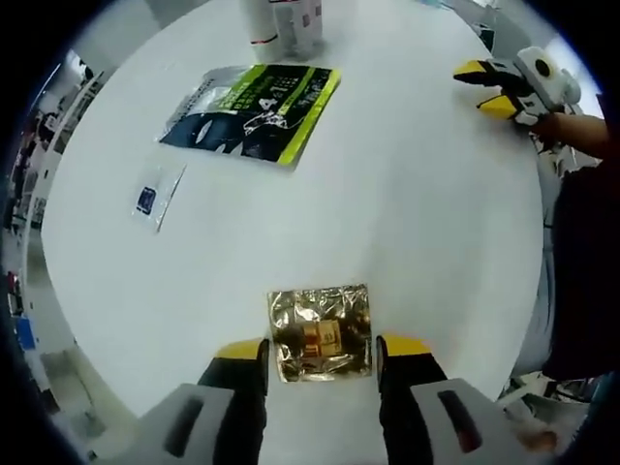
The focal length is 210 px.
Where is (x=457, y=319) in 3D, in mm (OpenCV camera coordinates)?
(100, 53, 117)

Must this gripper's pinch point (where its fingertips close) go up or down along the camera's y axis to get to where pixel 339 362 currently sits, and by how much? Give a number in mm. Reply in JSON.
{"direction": "down", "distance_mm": 22}

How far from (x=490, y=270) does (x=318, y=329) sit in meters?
0.141

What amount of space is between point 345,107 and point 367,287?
0.451ft

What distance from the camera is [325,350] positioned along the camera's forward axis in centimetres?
11.4

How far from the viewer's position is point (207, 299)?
0.389ft

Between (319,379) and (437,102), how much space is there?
0.846 feet

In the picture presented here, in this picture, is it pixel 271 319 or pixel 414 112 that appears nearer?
pixel 271 319

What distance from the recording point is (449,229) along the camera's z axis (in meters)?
0.125

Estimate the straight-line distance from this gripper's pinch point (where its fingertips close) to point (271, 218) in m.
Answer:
0.073

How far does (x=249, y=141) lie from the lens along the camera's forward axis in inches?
5.12

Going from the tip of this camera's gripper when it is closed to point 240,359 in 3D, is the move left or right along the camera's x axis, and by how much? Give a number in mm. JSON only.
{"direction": "left", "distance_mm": 35}

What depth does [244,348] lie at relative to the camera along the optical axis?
0.303 ft

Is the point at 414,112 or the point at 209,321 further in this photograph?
the point at 414,112

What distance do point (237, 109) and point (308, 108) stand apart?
0.060 metres

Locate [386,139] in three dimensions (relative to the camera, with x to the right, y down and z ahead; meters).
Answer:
(0.050, -0.079, 0.133)

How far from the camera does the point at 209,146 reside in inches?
5.16

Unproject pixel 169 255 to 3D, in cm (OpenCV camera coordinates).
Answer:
(-11.0, 0.7, 12.2)

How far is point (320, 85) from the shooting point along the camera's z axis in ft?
0.452

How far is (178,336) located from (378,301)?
143 mm

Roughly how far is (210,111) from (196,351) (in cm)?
19.7

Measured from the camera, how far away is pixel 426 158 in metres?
0.131

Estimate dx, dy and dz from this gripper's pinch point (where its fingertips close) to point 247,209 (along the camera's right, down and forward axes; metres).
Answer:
(-0.044, -0.074, 0.001)

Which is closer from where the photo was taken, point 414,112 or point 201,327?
point 201,327

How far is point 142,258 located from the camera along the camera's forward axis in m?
0.122
